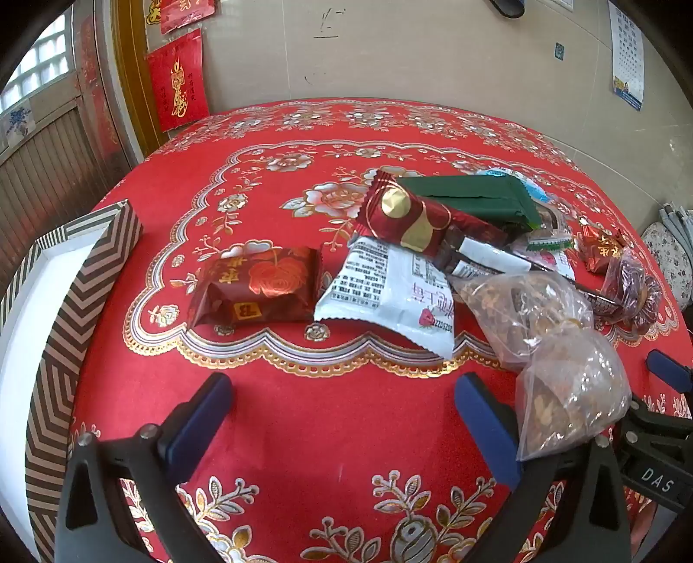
The range from the camera to point column 269, row 439 is 4 inches.
Between point column 405, row 145 and the red floral tablecloth at column 304, row 416, the object deeper in the scene is point column 405, row 145.
Between point column 529, row 167 and point column 402, row 487, the one lying at greater depth is point column 529, row 167.
Seen from the camera, point column 374, row 351 lies at a depth of 5 inches.
Judging by eye, point column 338, row 167 is 9 inches from the camera.
